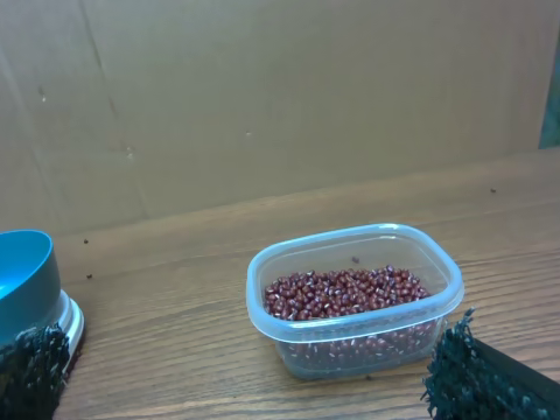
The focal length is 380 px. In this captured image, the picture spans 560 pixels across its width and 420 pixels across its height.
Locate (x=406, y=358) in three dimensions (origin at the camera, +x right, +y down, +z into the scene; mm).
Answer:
(93, 110, 288)

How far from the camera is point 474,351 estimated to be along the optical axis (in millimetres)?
84

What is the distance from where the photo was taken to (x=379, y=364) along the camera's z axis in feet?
0.938

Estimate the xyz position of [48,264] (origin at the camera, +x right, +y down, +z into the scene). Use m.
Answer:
(-0.210, 0.049, 0.328)

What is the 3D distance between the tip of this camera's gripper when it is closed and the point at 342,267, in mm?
270

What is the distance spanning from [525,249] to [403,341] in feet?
0.734

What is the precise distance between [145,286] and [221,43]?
346mm

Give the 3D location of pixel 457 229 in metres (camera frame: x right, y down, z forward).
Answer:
(0.210, 0.023, 0.463)

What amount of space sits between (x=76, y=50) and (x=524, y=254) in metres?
0.609

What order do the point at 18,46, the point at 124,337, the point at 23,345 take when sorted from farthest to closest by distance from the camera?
the point at 18,46
the point at 124,337
the point at 23,345

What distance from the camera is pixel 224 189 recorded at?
0.620m

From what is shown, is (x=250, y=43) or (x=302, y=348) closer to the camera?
(x=302, y=348)

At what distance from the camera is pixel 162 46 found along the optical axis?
0.521 m

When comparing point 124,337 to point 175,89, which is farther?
point 175,89

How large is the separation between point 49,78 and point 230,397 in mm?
500

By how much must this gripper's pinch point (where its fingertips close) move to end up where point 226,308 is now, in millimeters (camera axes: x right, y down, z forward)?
(-48, 67, 292)

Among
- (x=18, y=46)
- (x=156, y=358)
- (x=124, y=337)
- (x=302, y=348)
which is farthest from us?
(x=18, y=46)

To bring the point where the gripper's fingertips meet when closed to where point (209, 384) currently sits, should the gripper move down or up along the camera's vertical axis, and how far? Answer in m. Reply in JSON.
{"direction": "down", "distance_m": 0.108}

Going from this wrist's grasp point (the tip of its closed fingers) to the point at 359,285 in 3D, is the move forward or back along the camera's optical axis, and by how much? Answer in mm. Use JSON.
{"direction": "forward", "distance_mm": 233}

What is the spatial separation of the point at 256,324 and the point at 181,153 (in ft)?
1.277

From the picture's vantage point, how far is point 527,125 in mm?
634

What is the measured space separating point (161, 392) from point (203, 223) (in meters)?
0.301

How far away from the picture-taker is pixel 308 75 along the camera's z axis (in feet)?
1.840

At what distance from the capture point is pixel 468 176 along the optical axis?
0.590 m

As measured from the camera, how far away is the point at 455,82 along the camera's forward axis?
59.1cm

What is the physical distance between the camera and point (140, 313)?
1.309 feet

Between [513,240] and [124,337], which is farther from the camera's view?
[513,240]
